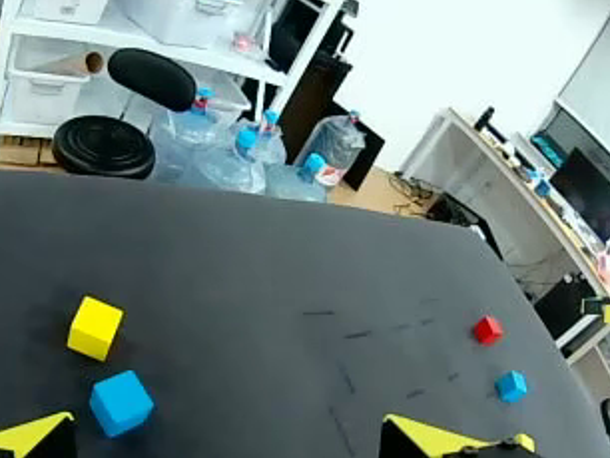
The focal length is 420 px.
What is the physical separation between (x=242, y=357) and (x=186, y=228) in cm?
15.3

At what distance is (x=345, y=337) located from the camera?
42.8cm

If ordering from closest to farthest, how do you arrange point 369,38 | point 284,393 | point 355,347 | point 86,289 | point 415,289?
point 86,289, point 284,393, point 355,347, point 415,289, point 369,38

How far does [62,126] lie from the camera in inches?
40.87

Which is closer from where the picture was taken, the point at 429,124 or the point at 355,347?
the point at 355,347

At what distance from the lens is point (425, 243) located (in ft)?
2.368

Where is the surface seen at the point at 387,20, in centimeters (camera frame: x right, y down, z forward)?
(50.6, -116.9, 213.8)

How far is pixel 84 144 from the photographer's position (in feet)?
3.482

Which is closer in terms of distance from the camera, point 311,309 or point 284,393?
point 284,393

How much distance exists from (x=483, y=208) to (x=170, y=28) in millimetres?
2731

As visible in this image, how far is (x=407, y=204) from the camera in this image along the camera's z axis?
9.181 ft

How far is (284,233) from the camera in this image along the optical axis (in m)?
0.504

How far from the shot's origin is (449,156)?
3045 millimetres

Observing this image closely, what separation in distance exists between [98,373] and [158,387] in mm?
45

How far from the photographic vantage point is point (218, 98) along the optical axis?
1618mm

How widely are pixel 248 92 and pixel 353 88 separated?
29.65 inches

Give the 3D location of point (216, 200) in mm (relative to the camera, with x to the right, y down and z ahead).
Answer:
(-103, -34, 482)

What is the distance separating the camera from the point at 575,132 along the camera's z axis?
2745mm

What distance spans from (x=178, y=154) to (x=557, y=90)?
3.070 m

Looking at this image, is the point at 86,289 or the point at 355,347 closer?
the point at 86,289

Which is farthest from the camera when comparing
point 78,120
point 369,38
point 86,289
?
point 369,38

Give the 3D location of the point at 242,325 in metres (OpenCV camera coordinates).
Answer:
(-0.055, 0.086, 0.363)

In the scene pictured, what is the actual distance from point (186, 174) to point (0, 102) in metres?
0.739
